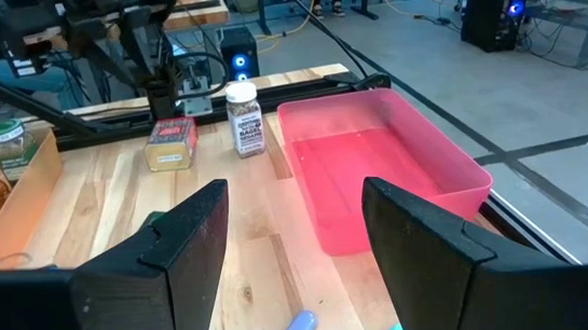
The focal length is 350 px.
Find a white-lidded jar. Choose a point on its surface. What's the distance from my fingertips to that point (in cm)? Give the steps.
Where the fingertips would meet: at (305, 201), depth: about 10.9 cm
White-lidded jar: at (243, 119), depth: about 52.1 cm
Forward = object depth - fingertip depth = 52.1 - 10.9 = 41.2 cm
Right of the fingertips: about -5.2 cm
Down from the fingertips: about -5.2 cm
Distance = sqrt(forward^2 + right^2 + down^2) = sqrt(41.2^2 + (-5.2)^2 + (-5.2)^2) = 41.9 cm
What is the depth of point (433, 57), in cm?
290.4
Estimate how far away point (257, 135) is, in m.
0.549
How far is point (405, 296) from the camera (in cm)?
8.8
